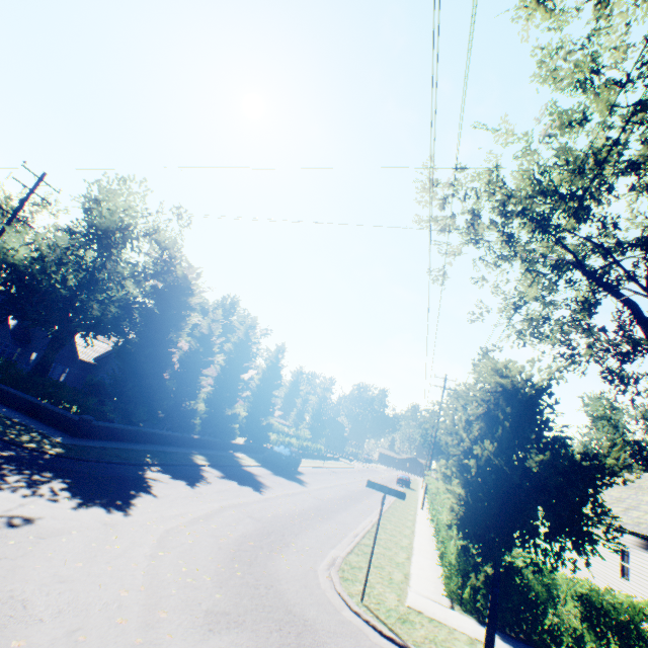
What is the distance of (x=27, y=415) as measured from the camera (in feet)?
50.0

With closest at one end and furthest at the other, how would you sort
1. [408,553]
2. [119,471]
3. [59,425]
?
[119,471] < [408,553] < [59,425]

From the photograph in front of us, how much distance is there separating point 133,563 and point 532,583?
9448 mm

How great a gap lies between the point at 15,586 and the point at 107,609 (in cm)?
132

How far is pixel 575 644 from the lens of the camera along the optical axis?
7668 mm

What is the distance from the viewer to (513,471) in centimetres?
652

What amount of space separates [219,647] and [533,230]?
18.1 m

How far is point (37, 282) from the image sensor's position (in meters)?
18.8

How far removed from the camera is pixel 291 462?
2559 cm

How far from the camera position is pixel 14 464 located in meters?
9.11

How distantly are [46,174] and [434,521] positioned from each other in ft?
99.0

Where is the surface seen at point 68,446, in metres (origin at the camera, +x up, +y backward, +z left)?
(-4.65, -12.34, 9.73)

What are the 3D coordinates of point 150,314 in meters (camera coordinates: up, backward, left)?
(0.53, -17.98, 9.64)

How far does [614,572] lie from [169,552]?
23.7 meters

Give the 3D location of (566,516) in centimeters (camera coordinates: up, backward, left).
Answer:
(-374, -628, -470)

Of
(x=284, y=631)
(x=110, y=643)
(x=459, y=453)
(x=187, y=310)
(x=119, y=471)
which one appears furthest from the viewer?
(x=187, y=310)

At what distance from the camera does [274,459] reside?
79.9 ft

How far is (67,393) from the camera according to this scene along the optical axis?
15.8 metres

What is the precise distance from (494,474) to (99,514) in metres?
9.07

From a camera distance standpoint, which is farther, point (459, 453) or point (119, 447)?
point (119, 447)

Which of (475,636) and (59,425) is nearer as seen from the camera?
(475,636)

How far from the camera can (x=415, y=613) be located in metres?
7.66

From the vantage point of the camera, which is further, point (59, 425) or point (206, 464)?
point (206, 464)
